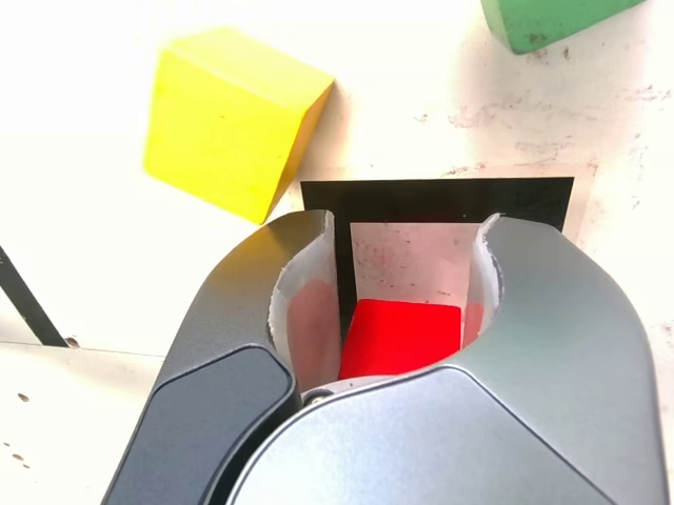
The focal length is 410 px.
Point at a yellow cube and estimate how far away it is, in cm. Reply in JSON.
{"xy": [237, 105], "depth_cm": 10.6}
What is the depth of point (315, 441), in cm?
5.5
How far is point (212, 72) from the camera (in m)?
0.10
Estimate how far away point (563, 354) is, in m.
0.06
